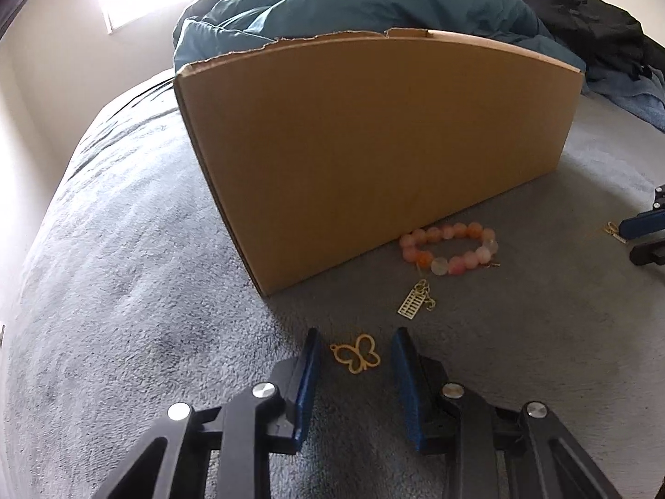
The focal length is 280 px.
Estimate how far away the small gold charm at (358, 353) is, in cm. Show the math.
True size ≈ 1.7 cm
Edge pixels: (338, 361), (374, 348)
Apparent size = √((374 - 338)² + (361 - 348)²) = 38 px
Distance from the camera = focal length · true size / apparent size = 280 · 1.7 / 38 = 12.5 cm
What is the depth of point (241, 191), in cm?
9.6
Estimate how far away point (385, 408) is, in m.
0.101
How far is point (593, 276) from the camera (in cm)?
13.2
